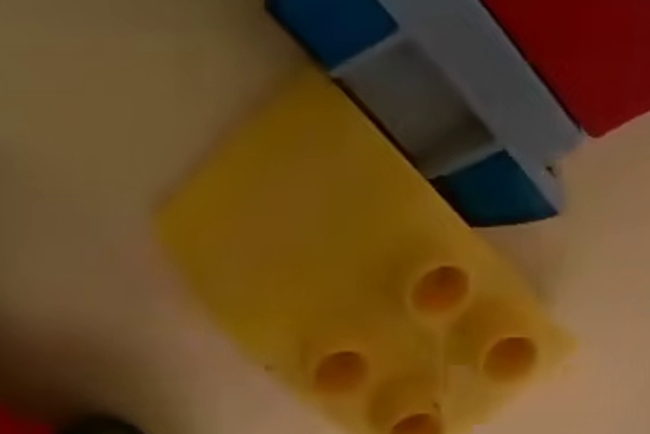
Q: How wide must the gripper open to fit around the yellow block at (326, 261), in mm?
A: 31 mm
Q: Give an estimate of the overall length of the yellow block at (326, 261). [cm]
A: 5.2 cm
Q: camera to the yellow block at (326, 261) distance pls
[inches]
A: 3.7 in
